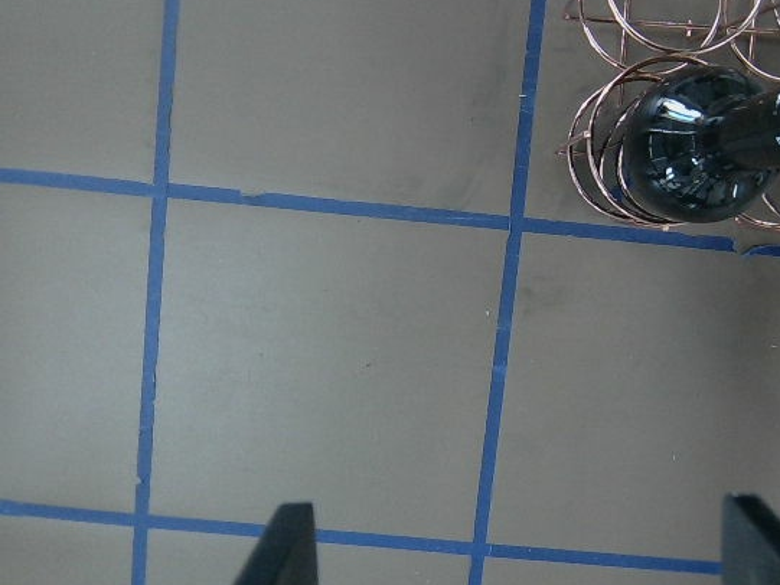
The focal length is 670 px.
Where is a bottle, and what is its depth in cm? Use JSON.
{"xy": [710, 140], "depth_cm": 26.9}
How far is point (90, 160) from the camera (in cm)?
45.2
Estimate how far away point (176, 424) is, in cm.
47.3
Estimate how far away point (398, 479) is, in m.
0.480
